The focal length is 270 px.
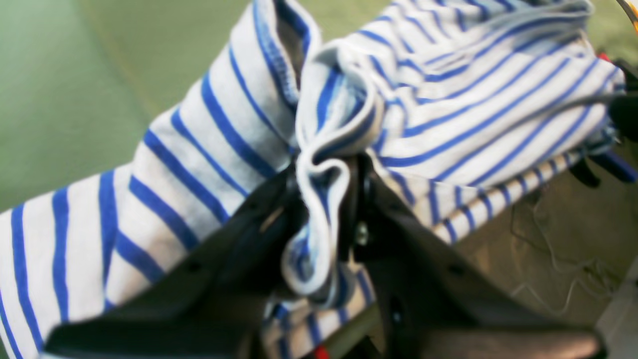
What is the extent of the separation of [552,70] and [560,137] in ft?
0.160

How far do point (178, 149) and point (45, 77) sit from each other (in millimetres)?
100

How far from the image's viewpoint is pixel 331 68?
0.114 metres

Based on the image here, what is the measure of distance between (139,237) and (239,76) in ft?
0.288

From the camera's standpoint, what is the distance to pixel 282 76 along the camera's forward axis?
11.6 cm

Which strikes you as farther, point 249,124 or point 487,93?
point 487,93

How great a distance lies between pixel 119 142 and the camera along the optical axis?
6.22 inches

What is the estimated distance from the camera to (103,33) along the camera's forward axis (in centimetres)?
16.3

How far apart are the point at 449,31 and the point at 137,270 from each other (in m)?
0.237

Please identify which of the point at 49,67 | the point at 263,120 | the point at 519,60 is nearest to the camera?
the point at 263,120

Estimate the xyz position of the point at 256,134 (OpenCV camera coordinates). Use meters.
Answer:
(-0.031, -0.022, 0.126)

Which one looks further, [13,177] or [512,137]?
[512,137]

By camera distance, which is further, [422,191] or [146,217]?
[422,191]

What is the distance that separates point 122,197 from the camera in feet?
0.454

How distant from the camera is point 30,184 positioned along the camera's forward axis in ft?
0.469

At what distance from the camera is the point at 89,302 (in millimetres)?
128

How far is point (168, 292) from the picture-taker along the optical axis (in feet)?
0.181

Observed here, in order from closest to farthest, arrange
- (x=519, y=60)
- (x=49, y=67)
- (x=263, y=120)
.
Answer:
1. (x=263, y=120)
2. (x=49, y=67)
3. (x=519, y=60)

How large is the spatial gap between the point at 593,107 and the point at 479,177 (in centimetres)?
11.5

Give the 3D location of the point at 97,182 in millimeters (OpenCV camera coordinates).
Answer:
(-121, 0, 144)

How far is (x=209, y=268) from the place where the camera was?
0.062 meters

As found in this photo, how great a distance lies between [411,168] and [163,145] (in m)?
0.137

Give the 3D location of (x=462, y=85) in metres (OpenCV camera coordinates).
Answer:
(0.093, -0.066, 0.183)
